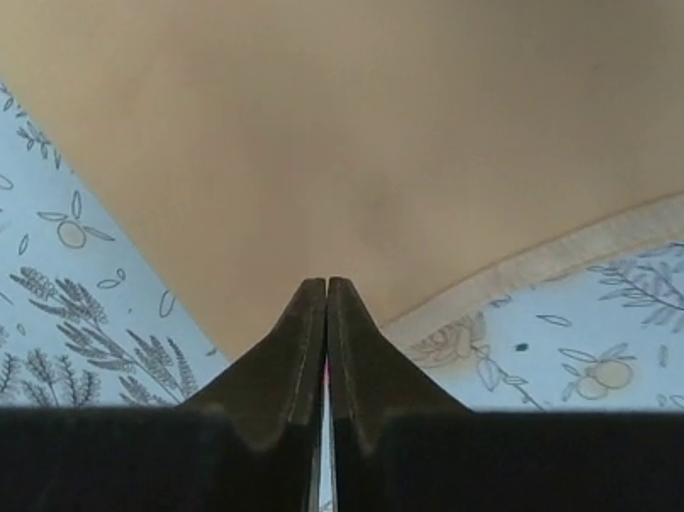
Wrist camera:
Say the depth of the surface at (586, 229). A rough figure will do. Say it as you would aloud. seventeen centimetres
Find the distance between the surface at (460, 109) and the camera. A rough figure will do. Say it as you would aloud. fifteen centimetres
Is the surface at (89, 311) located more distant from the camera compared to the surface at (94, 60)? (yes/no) yes
